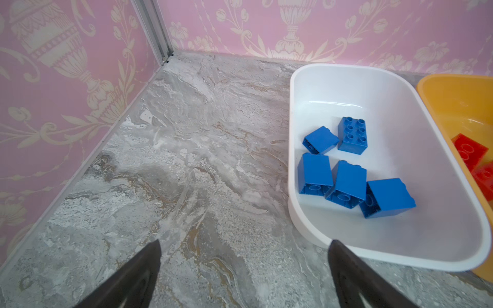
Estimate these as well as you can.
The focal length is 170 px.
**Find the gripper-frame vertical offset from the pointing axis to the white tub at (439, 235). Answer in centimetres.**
Move the gripper 5.1 centimetres down.

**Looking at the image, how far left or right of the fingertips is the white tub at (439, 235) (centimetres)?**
18.3 centimetres to the right, more or less.

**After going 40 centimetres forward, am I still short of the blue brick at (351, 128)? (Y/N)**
N

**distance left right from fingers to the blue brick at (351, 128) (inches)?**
6.3 inches to the right, roughly.

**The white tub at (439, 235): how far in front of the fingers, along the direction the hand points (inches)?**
1.9 inches from the fingertips.

